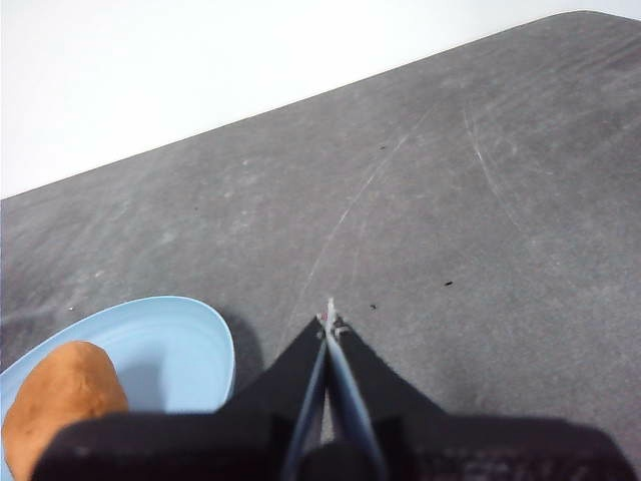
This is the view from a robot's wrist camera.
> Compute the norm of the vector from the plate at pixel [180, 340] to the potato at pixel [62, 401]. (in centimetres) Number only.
10.0
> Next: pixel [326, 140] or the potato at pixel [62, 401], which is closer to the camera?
potato at pixel [62, 401]
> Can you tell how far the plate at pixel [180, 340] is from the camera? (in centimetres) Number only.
33.2
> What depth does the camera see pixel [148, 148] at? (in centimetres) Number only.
77.7
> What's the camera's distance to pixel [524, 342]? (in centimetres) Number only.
25.2
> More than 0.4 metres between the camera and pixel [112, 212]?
yes
